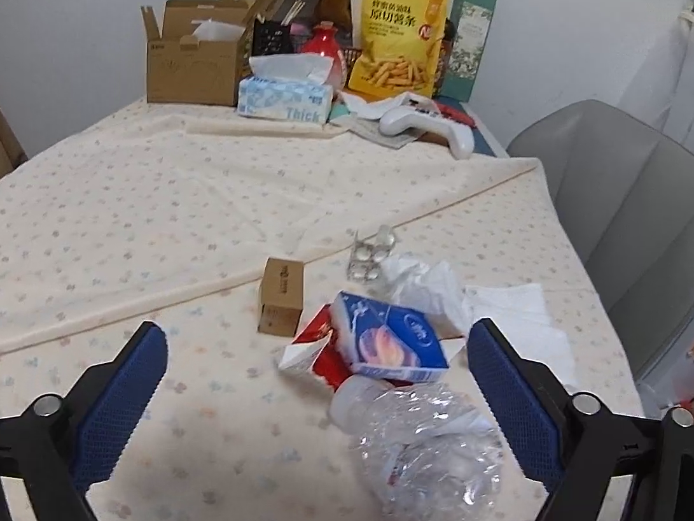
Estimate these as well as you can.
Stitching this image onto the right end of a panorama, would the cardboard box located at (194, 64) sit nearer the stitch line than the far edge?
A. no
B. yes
B. yes
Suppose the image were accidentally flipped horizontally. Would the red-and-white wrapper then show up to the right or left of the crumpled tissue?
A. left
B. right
B. right
